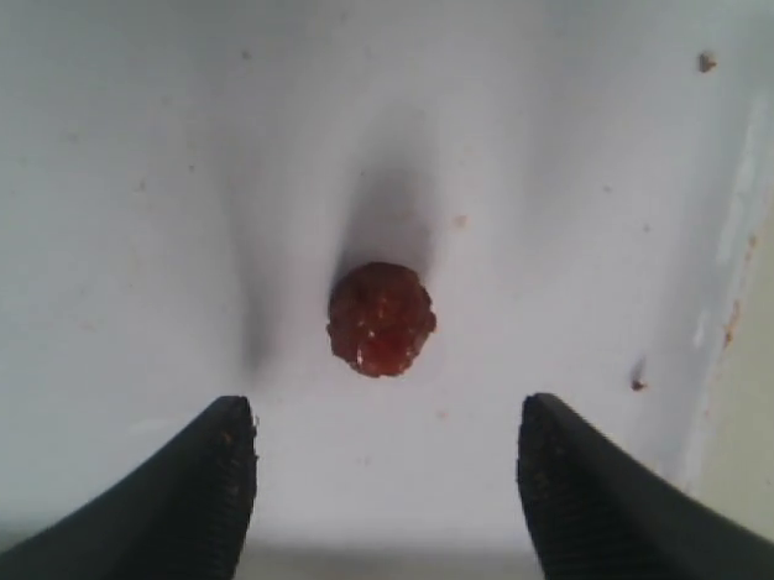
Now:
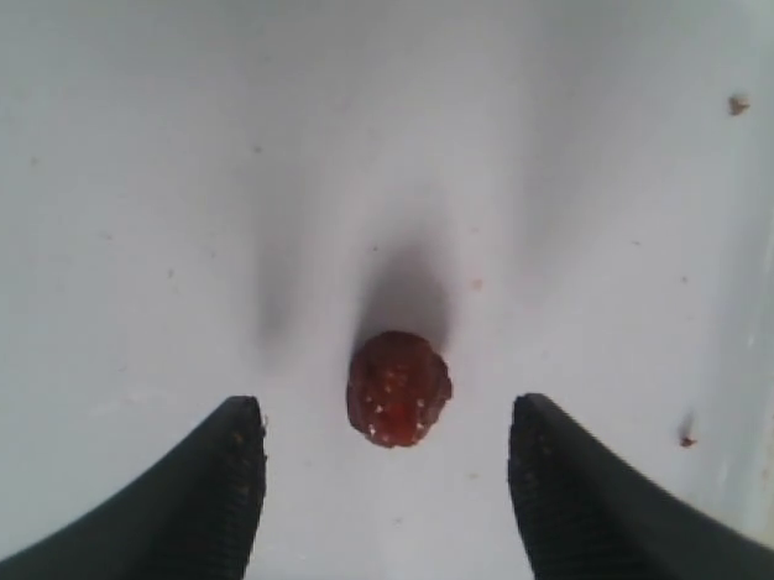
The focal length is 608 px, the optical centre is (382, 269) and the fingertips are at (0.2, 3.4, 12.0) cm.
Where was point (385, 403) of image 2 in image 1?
[375, 330]
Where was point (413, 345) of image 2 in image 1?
[400, 275]
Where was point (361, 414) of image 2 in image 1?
[348, 342]
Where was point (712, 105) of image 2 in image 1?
[684, 61]
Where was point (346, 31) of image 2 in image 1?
out of view
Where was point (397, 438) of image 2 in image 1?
[384, 367]
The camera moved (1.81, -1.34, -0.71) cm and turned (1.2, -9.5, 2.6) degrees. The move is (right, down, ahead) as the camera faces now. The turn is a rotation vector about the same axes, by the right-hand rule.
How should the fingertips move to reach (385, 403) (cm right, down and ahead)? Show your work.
In image 1: (375, 330)
Lens distortion: small
Corrected for the turn = (375, 330) rotated by (-1.2, 9.5, -2.6) degrees = (480, 342)
Parallax in x = 480 - 385 = 95 px
Pixels from centre = 480 - 382 = 98 px
Depth = (focal length * move right - pixels from centre * move ahead) / parallax = (608 * 1.81 - 98 * (-0.71)) / 95 = (1100.48 - (-69.58)) / 95 = 1170.06 / 95 = 12.3 cm
Right of the camera = (x - centre x) * depth / focal length = (385 - 382) * 12.3 / 608 = 0.1 cm
Down from the camera = (y - centre y) * depth / focal length = (403 - 269) * 12.3 / 608 = 2.7 cm
From the fingertips = (right, down, depth) - fingertips = (0.1, 2.7, 12.3) - (0.2, 3.4, 12.0) = (-0.1, -0.7, 0.3) cm
Is that point where the fingertips would close? maybe
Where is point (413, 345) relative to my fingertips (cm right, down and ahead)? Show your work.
In image 1: (400, 275)
Lens distortion: small
Corrected for the turn = (400, 275) rotated by (-1.2, 9.5, -2.6) degrees = (503, 285)
Parallax in x = 503 - 413 = 90 px
Pixels from centre = 503 - 382 = 121 px
Depth = (focal length * move right - pixels from centre * move ahead) / parallax = (608 * 1.81 - 121 * (-0.71)) / 90 = (1100.48 - (-85.91)) / 90 = 1186.39 / 90 = 13.2 cm
Right of the camera = (x - centre x) * depth / focal length = (413 - 382) * 13.2 / 608 = 0.7 cm
Down from the camera = (y - centre y) * depth / focal length = (345 - 269) * 13.2 / 608 = 1.6 cm
From the fingertips = (right, down, depth) - fingertips = (0.7, 1.6, 13.2) - (0.2, 3.4, 12.0) = (0.5, -1.8, 1.2) cm
Is that point where the fingertips would close? no
